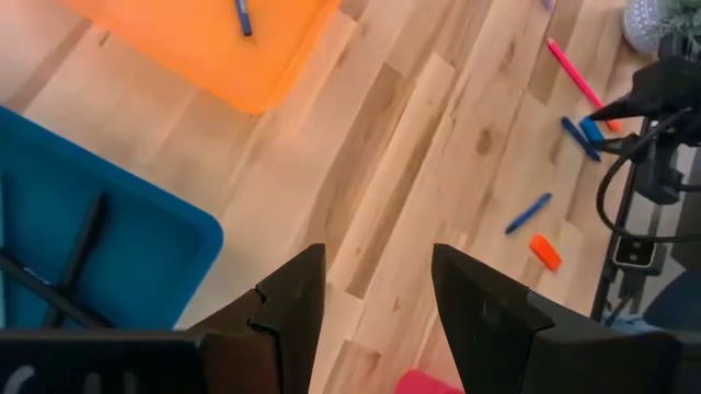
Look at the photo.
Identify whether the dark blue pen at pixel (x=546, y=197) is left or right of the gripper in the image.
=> Right
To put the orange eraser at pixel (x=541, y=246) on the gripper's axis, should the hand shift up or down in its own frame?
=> Down
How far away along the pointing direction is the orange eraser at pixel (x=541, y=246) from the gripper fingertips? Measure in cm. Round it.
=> Approx. 30 centimetres
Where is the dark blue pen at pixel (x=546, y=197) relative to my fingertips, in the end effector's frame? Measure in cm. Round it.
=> Right by 23 centimetres, down by 9 centimetres, forward by 33 centimetres
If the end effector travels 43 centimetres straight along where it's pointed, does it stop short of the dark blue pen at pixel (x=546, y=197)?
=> No
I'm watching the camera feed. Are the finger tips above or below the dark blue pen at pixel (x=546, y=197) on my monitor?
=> Below
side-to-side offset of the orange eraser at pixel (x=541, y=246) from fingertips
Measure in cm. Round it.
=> Right by 22 centimetres
